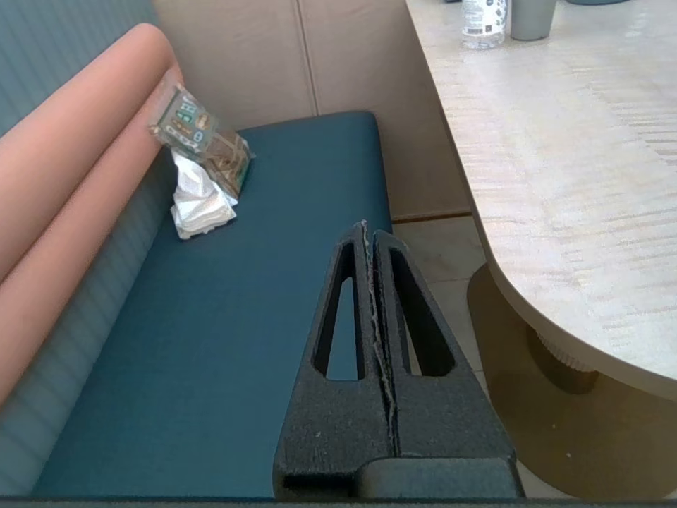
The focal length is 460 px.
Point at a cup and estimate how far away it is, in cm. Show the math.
Position in the image: (528, 29)
Edge pixels: (510, 20), (551, 20)
Size in the image = 551 - 510 = 41 px
Actual size ≈ 6.3 cm
Distance = focal length * actual size / size in the image = 460 * 6.3 / 41 = 70.7 cm
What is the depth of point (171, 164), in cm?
112.8
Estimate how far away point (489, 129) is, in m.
0.543
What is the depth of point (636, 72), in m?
0.601
